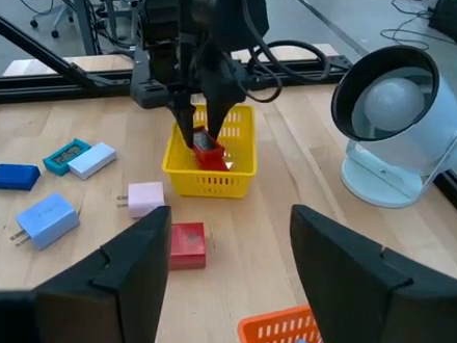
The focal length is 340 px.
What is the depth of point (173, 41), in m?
0.55
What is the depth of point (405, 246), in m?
0.38
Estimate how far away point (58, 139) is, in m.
0.54
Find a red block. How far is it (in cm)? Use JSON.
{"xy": [189, 246], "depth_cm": 35.7}
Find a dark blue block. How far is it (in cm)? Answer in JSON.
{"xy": [9, 176], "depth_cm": 45.4}
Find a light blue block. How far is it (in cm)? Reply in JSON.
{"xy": [49, 220], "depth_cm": 38.3}
